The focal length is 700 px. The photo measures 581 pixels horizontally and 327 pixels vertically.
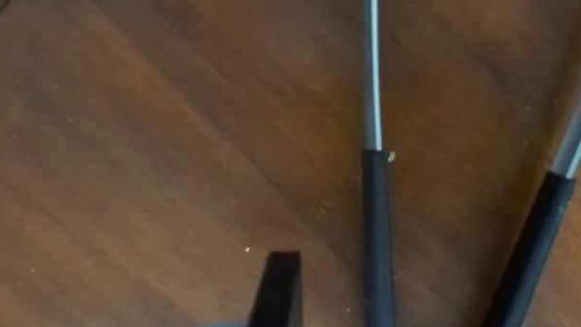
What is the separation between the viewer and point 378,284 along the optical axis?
22.3 cm

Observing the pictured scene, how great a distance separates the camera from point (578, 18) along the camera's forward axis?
0.215 metres

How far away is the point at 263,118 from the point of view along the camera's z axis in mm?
225

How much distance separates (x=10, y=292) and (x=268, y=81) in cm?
10.7

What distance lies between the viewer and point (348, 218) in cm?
22.6

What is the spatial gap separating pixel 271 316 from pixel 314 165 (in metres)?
0.103

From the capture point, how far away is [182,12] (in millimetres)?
224

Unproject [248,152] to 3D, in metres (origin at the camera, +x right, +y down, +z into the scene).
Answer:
(-0.013, -0.003, 0.226)

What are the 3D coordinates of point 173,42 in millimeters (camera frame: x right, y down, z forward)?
(-36, -37, 225)

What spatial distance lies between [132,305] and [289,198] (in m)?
0.062

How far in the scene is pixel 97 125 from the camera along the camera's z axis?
0.228 m

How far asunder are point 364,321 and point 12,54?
0.139 m

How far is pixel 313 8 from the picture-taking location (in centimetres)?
22.1

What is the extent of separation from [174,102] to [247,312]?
0.071 metres

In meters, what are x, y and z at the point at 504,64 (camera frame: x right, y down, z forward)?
(0.068, -0.031, 0.218)

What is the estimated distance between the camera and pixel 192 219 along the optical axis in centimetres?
22.9

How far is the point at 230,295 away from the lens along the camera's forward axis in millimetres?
230

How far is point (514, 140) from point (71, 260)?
0.147 meters
